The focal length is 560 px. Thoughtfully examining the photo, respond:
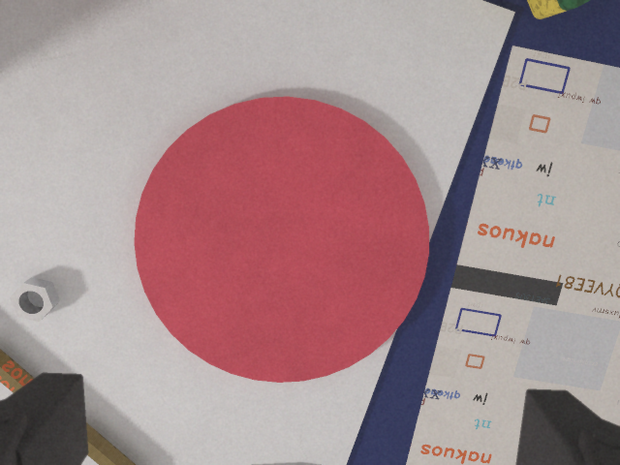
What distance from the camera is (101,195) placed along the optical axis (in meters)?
0.19

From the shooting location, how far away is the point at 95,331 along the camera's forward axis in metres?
0.20

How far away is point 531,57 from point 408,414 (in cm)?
13.8

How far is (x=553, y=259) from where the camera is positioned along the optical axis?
0.679 feet

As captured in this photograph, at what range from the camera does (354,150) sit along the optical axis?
0.19 meters

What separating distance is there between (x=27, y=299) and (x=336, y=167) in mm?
119

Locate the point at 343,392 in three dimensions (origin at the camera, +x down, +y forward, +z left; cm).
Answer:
(6.1, 21.4, -1.3)

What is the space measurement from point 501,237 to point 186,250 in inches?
4.44

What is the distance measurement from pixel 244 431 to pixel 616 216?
16.0 centimetres

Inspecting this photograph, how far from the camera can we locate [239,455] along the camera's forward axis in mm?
219

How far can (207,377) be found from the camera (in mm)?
211

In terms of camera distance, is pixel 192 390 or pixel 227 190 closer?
pixel 227 190

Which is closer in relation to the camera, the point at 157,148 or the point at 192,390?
the point at 157,148

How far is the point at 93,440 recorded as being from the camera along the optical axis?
8.16 inches

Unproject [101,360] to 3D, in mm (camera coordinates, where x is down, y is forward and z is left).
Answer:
(47, 208, 77)

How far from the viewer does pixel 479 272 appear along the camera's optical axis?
207 mm

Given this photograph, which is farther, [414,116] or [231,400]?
[231,400]
